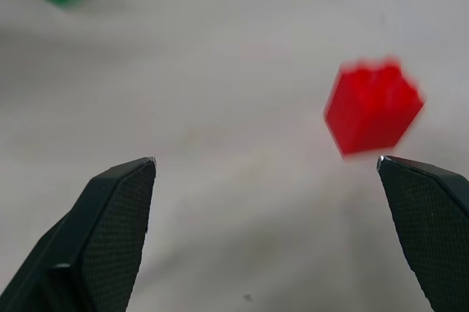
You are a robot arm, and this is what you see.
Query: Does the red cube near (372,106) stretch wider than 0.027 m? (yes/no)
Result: Yes.
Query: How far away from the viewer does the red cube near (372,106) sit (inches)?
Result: 5.7 in.
